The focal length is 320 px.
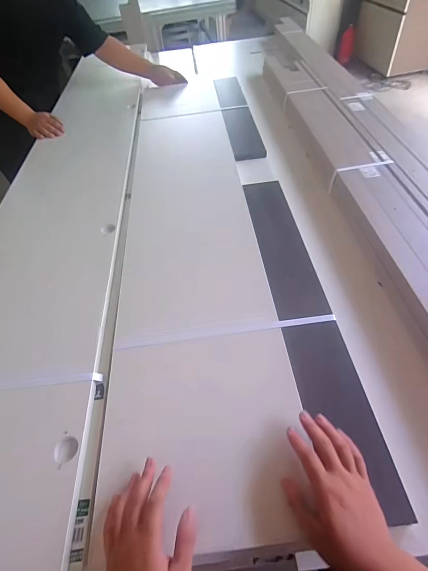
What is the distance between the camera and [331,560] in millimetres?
332

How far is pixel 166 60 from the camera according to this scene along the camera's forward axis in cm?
186.7

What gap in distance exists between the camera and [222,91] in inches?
48.70

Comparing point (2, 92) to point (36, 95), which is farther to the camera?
point (36, 95)

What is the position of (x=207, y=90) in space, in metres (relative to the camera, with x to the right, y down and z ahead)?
(-0.027, -0.879, 1.428)

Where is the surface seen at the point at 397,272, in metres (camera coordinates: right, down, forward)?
(0.367, -0.026, 0.635)

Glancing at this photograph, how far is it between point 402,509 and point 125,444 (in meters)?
0.37

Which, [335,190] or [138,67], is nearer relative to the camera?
[335,190]

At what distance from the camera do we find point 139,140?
3.476 ft

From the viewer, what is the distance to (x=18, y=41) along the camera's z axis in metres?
1.22

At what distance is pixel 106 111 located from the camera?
1.23m

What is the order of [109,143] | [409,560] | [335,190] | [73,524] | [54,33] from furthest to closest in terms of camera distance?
[54,33], [109,143], [335,190], [73,524], [409,560]

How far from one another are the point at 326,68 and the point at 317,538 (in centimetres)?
162.2

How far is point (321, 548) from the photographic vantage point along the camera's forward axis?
340mm

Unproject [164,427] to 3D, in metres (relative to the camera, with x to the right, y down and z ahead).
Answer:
(-0.075, 0.215, 0.480)

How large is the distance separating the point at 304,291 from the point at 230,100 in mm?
926

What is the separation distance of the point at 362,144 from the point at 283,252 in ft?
1.69

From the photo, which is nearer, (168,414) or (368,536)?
(368,536)

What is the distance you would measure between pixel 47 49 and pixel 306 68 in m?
1.06

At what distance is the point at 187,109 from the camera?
1.40m

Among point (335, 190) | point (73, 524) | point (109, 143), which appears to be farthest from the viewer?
point (109, 143)

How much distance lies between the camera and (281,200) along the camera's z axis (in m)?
0.78

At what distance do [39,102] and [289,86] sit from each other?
1050 millimetres
